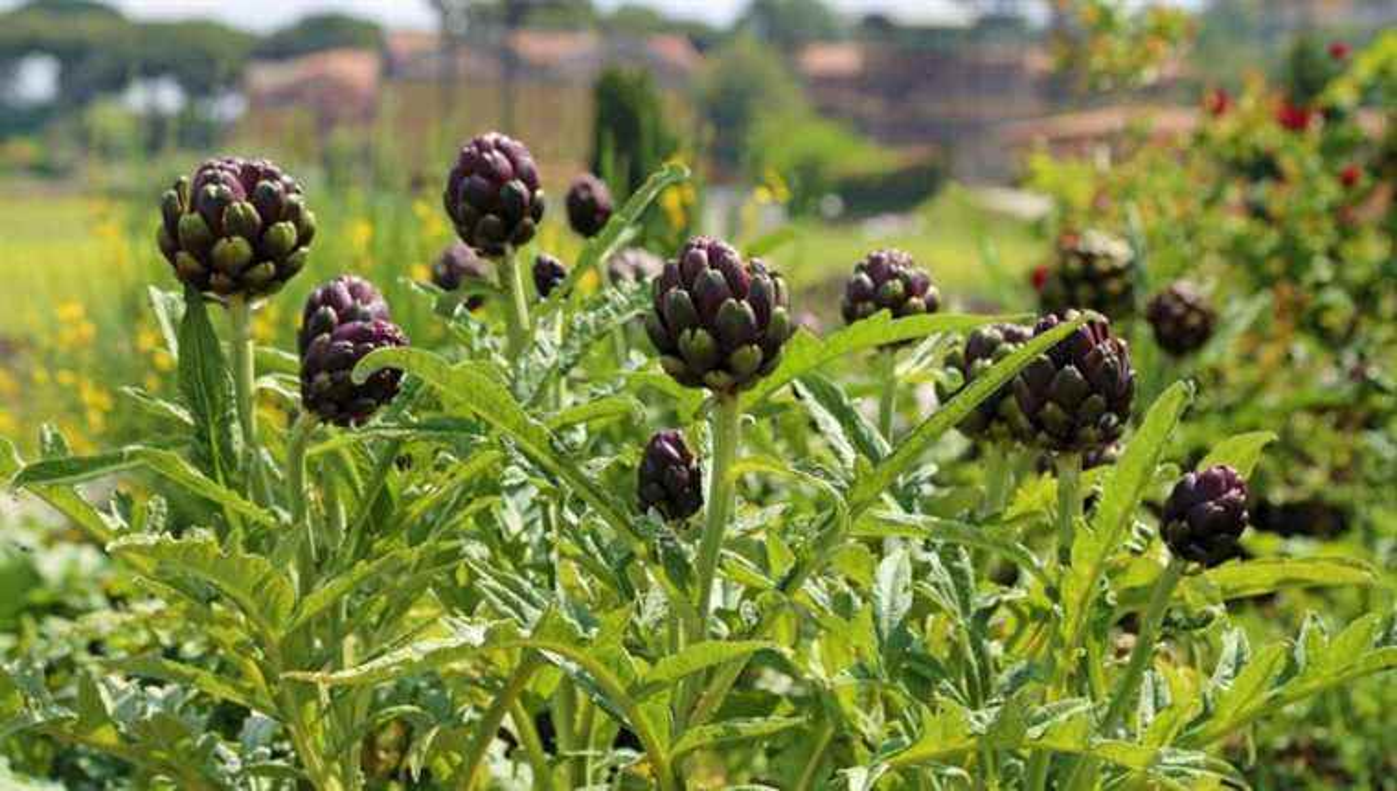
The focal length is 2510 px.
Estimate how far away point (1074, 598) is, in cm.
153.4
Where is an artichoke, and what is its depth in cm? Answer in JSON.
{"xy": [236, 229], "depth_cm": 155.9}
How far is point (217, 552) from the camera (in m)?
1.450
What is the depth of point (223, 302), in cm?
160.3
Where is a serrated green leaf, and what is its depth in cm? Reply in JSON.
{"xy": [951, 409], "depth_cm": 143.5}
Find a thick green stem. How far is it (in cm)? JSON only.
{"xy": [717, 504], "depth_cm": 148.2}
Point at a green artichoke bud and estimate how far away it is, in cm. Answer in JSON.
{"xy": [717, 317], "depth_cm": 140.6}
